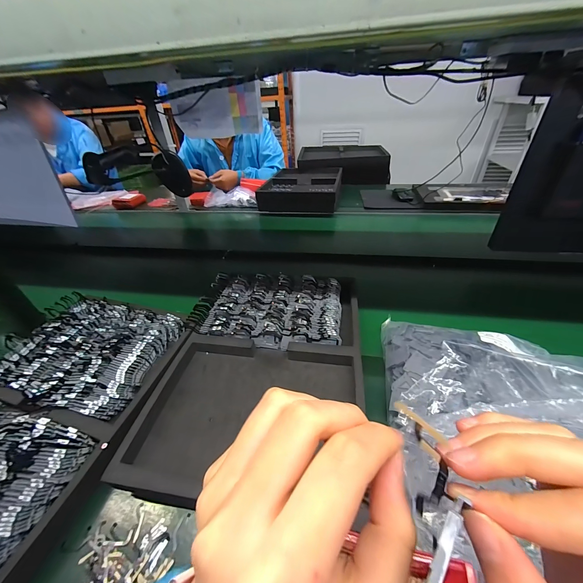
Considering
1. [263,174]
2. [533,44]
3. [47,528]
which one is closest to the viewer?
[47,528]

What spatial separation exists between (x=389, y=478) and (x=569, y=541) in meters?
0.05

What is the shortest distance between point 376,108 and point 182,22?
2.52m

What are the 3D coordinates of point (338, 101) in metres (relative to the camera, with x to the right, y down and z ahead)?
(0.411, -1.652, 2.255)

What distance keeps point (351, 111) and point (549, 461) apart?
277.5 centimetres

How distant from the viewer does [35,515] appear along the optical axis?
28.9 cm

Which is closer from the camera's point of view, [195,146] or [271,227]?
[271,227]

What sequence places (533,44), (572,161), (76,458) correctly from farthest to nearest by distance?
(533,44) > (572,161) > (76,458)

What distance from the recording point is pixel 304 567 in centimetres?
6.7

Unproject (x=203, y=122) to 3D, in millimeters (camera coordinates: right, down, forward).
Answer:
(-285, -550, 843)

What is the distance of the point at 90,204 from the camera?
1129 millimetres

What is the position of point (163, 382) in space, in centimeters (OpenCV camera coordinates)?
(-19.4, 13.7, 39.1)

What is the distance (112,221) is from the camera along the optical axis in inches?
44.52

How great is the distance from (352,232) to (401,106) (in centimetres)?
179.7

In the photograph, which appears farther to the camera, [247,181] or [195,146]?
[195,146]

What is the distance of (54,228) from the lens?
751mm

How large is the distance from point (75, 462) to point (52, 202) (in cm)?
75.5

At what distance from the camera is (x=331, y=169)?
1.22m

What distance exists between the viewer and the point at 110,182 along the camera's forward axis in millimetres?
840

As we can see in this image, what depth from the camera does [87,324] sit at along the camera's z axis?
492 millimetres

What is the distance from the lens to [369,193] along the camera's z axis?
3.588 feet

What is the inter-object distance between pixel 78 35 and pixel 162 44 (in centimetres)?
8.6
